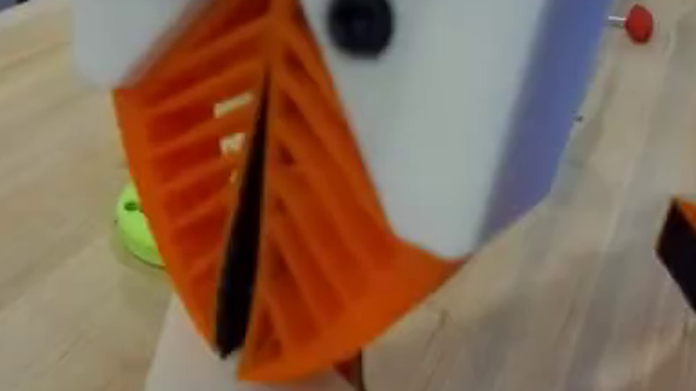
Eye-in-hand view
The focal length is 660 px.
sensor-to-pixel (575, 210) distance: 0.458 meters
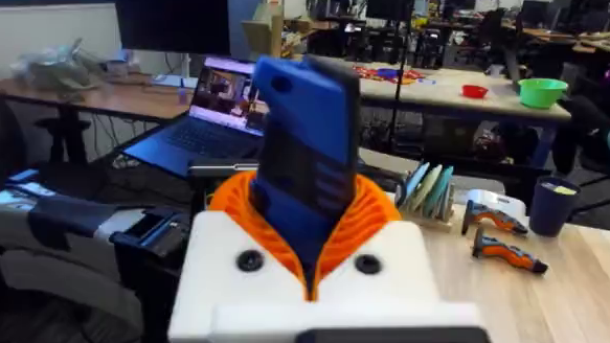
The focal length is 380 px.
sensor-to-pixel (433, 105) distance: 2.113 meters
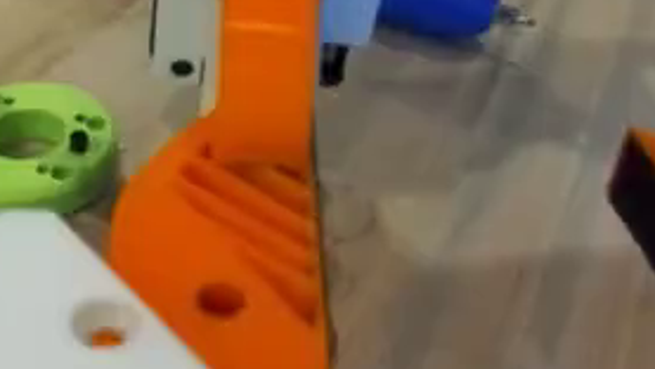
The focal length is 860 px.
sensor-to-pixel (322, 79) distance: 0.289 meters
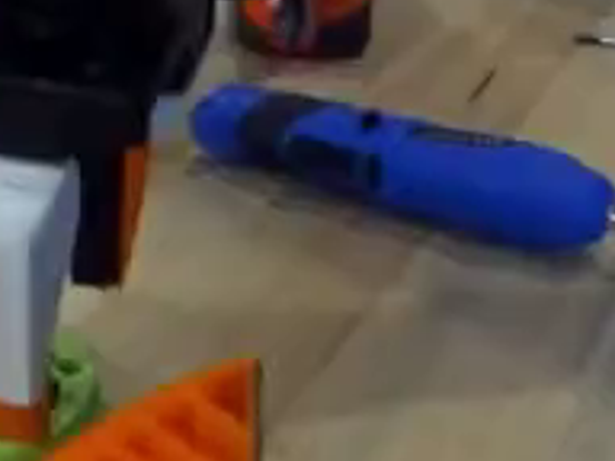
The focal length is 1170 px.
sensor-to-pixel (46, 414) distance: 0.360 meters
